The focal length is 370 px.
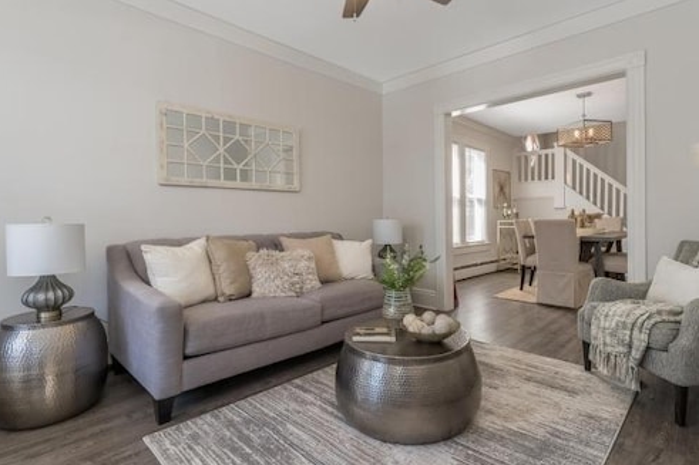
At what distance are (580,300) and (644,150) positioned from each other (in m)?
1.99

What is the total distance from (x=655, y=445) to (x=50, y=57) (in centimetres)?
407

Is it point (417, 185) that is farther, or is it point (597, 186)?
point (597, 186)

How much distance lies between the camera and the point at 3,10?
94.5 inches

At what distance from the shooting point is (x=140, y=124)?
2.90 metres

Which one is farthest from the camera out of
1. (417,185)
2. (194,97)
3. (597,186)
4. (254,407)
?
(597,186)

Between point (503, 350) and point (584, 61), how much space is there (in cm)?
250

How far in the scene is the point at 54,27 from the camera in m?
2.56

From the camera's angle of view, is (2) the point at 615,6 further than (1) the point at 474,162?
No

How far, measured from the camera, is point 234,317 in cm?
231

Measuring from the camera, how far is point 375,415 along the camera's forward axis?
5.52ft

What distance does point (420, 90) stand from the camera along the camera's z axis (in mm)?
4195

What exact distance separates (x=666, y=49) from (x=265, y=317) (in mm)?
3469

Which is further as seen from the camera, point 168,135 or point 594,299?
point 168,135

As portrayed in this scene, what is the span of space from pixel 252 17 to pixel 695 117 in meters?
3.53

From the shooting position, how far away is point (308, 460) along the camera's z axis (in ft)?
5.46

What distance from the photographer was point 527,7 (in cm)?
283

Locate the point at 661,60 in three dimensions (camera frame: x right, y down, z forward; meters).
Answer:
(2.35, -1.30, 2.52)

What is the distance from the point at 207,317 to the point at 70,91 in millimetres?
1811

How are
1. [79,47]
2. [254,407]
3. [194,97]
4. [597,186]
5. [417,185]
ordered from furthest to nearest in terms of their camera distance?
[597,186]
[417,185]
[194,97]
[79,47]
[254,407]

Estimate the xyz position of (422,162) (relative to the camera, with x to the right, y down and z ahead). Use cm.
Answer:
(87, -82, 421)

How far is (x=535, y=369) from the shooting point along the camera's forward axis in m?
2.44

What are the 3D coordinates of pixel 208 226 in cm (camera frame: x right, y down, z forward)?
(-118, -5, 327)
